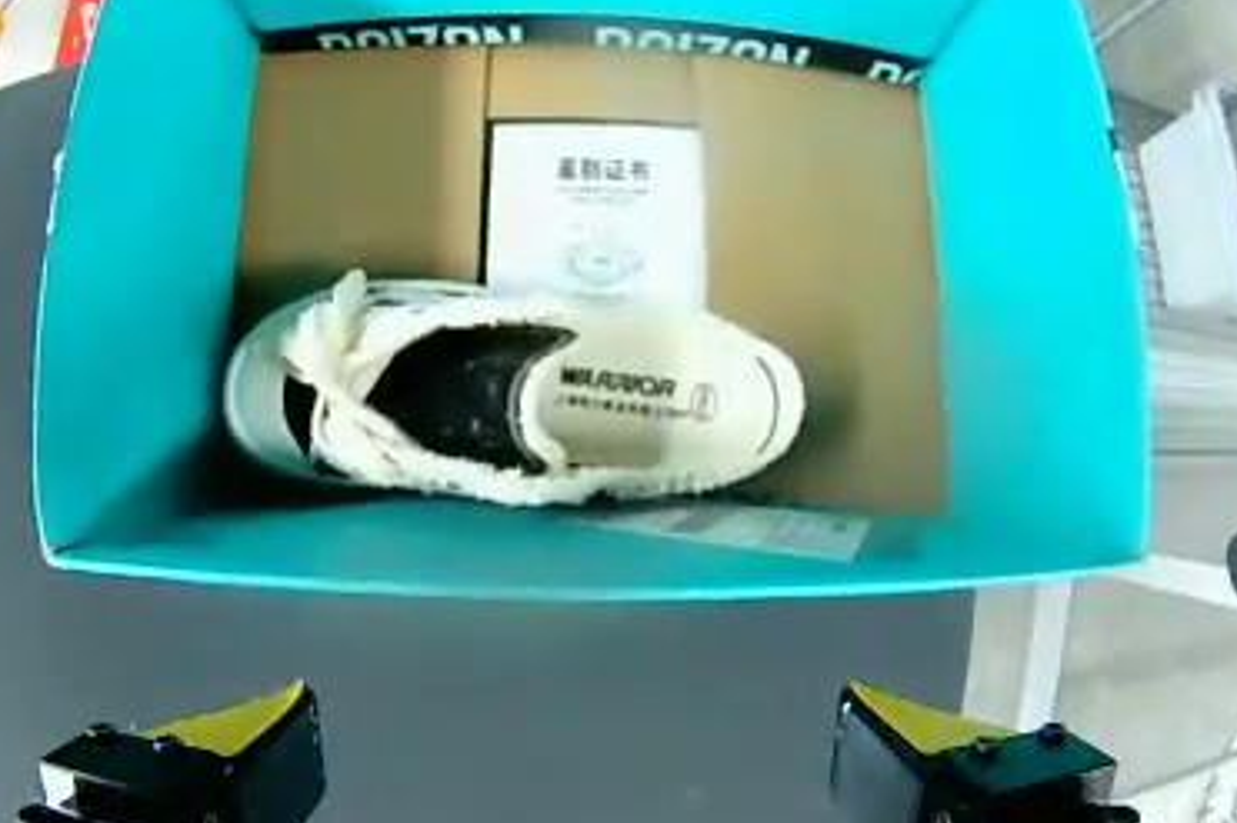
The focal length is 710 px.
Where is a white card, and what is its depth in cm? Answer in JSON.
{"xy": [598, 204], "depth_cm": 34.4}
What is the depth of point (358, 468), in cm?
26.6
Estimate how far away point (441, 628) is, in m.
0.348
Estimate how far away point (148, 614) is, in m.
0.347
